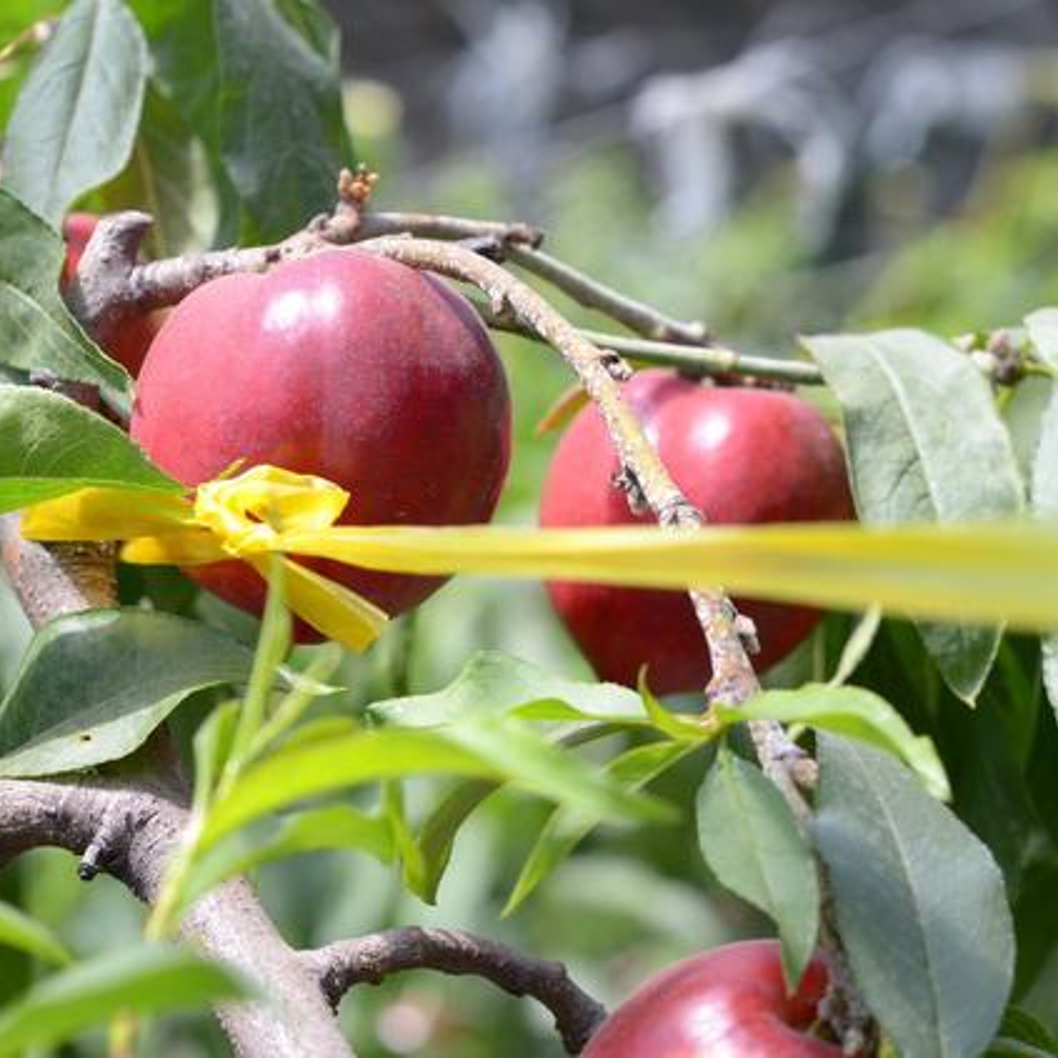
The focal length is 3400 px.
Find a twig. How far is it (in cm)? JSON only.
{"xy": [676, 353], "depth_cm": 70.9}
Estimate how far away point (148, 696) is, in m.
0.601
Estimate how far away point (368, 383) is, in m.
0.608
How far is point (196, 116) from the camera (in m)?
0.744
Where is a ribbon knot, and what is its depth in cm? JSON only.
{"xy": [223, 536], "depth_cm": 59.8}
